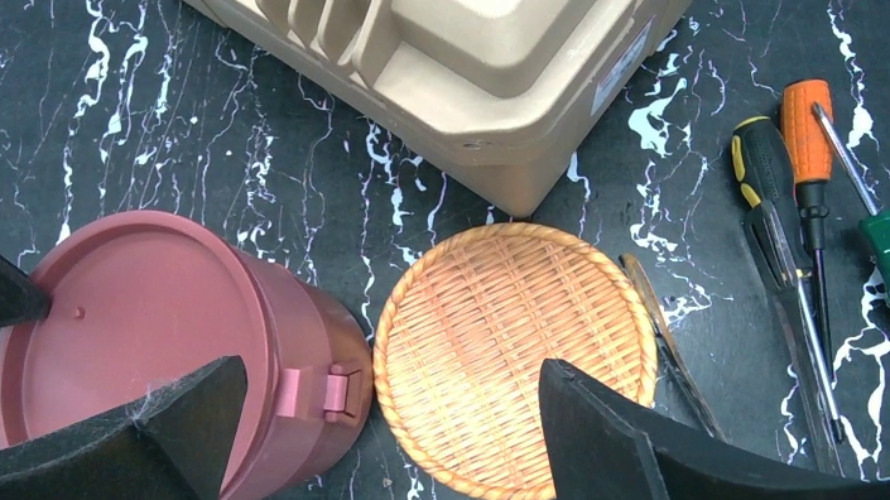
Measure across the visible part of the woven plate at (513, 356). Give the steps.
Real span: about 17.9 cm
Opposite edges: (407, 455), (609, 259)
Span in the image = sqrt((609 - 407)^2 + (455 - 259)^2) = 281 px
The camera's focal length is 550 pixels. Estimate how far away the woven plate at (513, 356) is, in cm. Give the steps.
Depth = focal length * real span / span in the image = 550 * 17.9 / 281 = 35.0 cm
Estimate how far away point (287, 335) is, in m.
0.25
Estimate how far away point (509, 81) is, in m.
0.19
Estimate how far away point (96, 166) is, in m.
0.48
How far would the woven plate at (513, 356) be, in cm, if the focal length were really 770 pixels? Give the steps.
Depth = focal length * real span / span in the image = 770 * 17.9 / 281 = 49.0 cm
